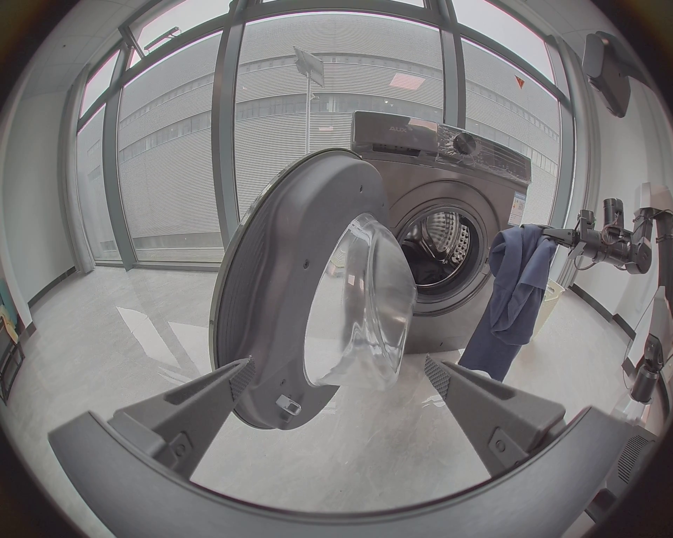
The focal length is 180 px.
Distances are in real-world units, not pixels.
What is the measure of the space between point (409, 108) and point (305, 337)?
4.489 ft

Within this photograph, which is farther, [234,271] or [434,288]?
[434,288]

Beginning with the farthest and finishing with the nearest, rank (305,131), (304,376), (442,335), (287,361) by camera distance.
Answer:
1. (305,131)
2. (442,335)
3. (304,376)
4. (287,361)

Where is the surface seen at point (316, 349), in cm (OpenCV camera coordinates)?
(-2.1, 8.9, 18.9)

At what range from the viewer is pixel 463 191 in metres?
0.420

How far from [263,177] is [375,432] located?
1449 millimetres

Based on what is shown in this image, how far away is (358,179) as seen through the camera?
19.9 cm

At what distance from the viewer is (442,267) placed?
653mm

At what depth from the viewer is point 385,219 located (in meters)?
0.371

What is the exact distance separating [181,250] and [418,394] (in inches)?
75.26

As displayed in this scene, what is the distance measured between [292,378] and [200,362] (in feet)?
2.464

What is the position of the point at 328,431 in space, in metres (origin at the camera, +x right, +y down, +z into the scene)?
(-0.023, 0.511, 0.446)

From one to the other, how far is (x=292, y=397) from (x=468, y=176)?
61.3 cm

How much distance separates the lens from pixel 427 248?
2.477 ft

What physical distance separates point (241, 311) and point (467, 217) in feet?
1.919

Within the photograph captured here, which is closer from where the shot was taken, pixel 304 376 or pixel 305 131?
pixel 304 376

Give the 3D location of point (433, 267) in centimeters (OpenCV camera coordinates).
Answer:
(38.5, -0.1, 66.0)

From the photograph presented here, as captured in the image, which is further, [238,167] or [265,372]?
[238,167]

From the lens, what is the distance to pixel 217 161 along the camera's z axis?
3.016 feet

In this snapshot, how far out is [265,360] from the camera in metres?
0.130

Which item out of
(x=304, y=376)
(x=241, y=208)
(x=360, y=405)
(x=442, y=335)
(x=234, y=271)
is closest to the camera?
(x=234, y=271)

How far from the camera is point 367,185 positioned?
229 mm

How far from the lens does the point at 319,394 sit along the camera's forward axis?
0.826 feet
